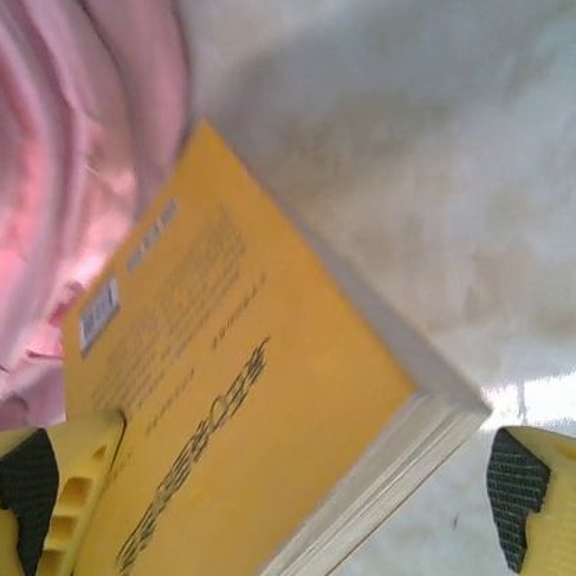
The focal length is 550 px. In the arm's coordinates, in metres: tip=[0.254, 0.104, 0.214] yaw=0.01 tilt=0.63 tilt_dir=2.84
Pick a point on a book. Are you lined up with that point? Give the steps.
Book: pixel (289, 410)
Where the gripper would land if it went straight down: (373, 362)
Offset right in the picture ≈ -0.022 m
Offset up in the picture ≈ -0.019 m
Picture right, in the arm's axes = (cos(yaw), sin(yaw)) = (cos(0.01), sin(0.01)) = (1.000, 0.010)
Picture up, in the arm's axes = (-sin(yaw), cos(yaw)) = (-0.010, 1.000)
Move = offset right · picture right + offset up · picture up = -0.022 · (1.000, 0.010) + (-0.019) · (-0.010, 1.000) = (-0.022, -0.019) m
Goal = tip + move = (0.254, 0.104) + (-0.022, -0.019) = (0.232, 0.085) m
Length of the move = √((-0.022)² + (-0.019)²) = 0.029 m
Lined up (within 0.02 m)? 0.029 ≥ 0.02, so no
